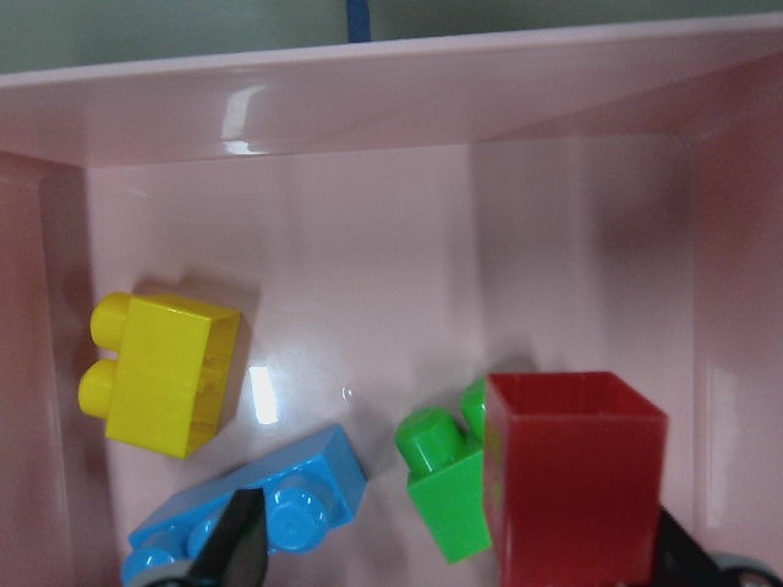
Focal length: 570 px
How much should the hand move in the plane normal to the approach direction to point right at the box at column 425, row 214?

Right 0.2 cm; up 8.2 cm

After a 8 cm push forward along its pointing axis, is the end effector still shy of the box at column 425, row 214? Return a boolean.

True

